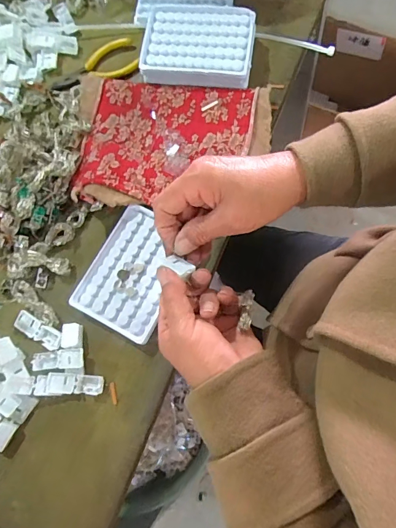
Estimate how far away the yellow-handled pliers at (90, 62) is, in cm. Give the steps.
Edge pixels: (49, 85), (138, 65)
True size parallel to the image plane ~ 11.6 cm
Size in pixels = sqrt((138 - 49)**2 + (85 - 65)**2) = 91 px
Focal length ~ 360 px
Distance from the camera = focal length * true size / size in pixels = 360 * 11.6 / 91 = 45.9 cm
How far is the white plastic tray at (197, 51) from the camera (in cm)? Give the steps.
Edge pixels: (141, 46), (253, 46)
True size parallel to the image plane ~ 13.7 cm
Size in pixels = 253 - 141 = 112 px
Distance from the camera = focal length * true size / size in pixels = 360 * 13.7 / 112 = 44.0 cm
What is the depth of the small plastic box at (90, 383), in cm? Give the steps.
Edge pixels: (75, 385), (104, 385)
True size parallel to the image plane ~ 3.0 cm
Size in pixels = 104 - 75 = 29 px
Distance from the camera = focal length * true size / size in pixels = 360 * 3.0 / 29 = 37.2 cm
